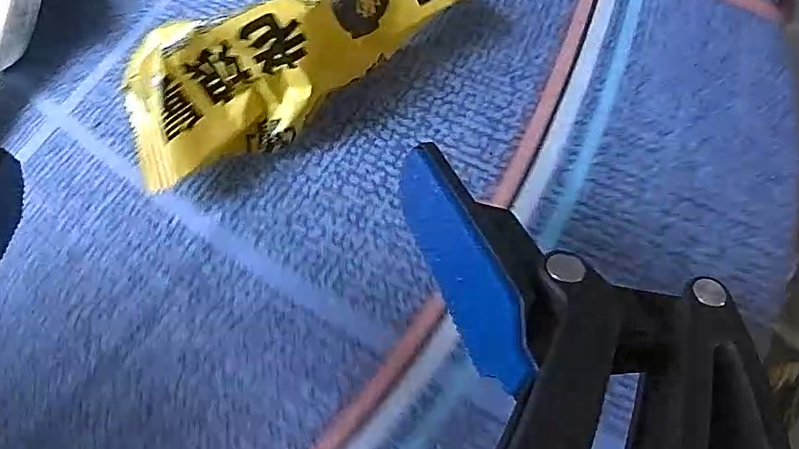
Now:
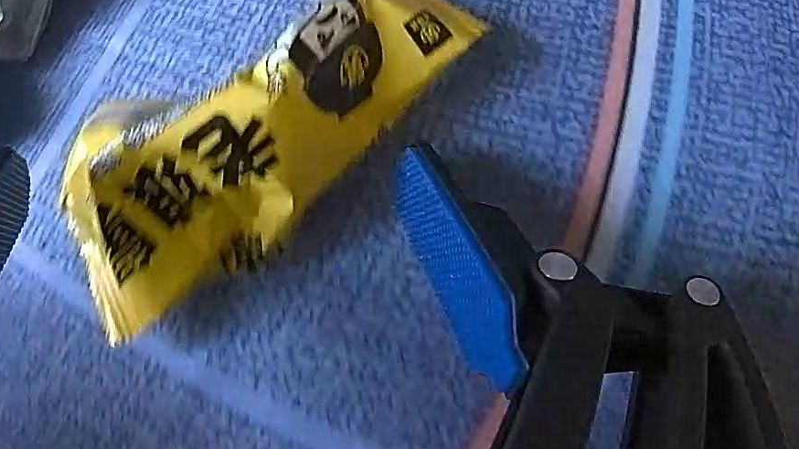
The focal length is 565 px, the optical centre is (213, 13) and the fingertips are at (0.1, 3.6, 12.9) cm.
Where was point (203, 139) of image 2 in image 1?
[254, 31]
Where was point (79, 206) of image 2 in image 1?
[143, 83]
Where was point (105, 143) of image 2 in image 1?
[178, 32]
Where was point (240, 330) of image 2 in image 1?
[252, 198]
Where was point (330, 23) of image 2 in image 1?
out of view
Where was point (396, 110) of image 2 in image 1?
[394, 46]
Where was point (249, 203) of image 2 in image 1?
[277, 89]
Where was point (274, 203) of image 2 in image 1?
[296, 92]
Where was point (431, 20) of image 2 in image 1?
out of view
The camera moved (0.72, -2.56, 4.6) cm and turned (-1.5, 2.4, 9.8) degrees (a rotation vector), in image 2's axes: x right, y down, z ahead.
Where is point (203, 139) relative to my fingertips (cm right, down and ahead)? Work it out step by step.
Same point in image 1: (254, 31)
Lens distortion: small
Corrected for the turn = (254, 31) rotated by (1.5, -2.4, -9.8) degrees = (232, 11)
Disparity in y = 11 − 139 = -128 px
Pixels from centre = 11 − 13 = -2 px
Depth = (focal length × move down − pixels from centre × move ahead) / disparity = (565 × (-2.56) − (-2) × 4.6) / (-128) = (-1446.4 − (-9.2)) / (-128) = -1437.2 / (-128) = 11.2 cm
Right of the camera = (x − centre x) × depth / focal length = (203 − 213) × 11.2 / 565 = -0.2 cm
Down from the camera = (y − centre y) × depth / focal length = (139 − 13) × 11.2 / 565 = 2.5 cm
From the fingertips = (right, down, depth) − fingertips = (-0.2, 2.5, 11.2) − (0.1, 3.6, 12.9) = (-0.3, -1.1, -1.7) cm
Between the fingers? maybe
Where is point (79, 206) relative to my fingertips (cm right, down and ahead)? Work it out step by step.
Same point in image 1: (143, 83)
Lens distortion: too large to triangulate
Estimated depth ≈ 12.1 cm
Right of the camera ≈ -3.1 cm
Down from the camera ≈ 4.4 cm
From the fingertips = (right, down, depth) − fingertips = (-3.1, 4.4, 12.1) − (0.1, 3.6, 12.9) = (-3.2, 0.8, -0.8) cm
Between the fingers? maybe
